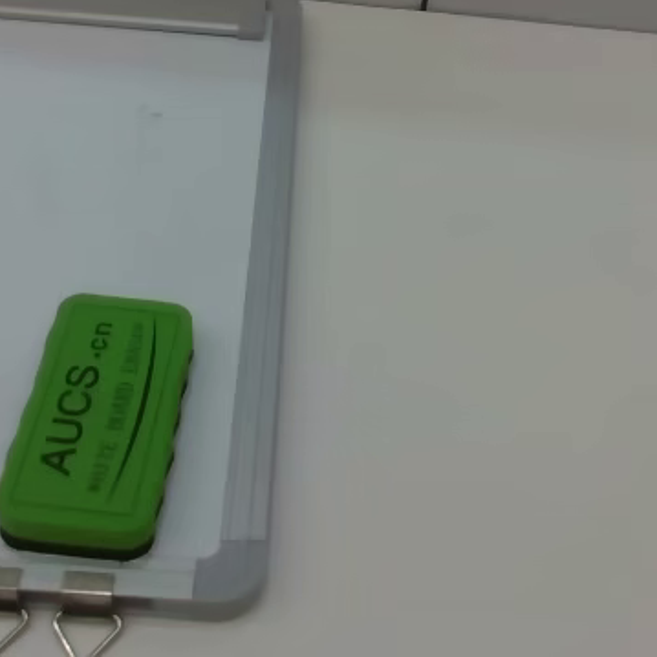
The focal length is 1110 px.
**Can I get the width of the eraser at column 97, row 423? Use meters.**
0.059 meters

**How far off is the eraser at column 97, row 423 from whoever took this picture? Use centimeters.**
42.3 centimeters

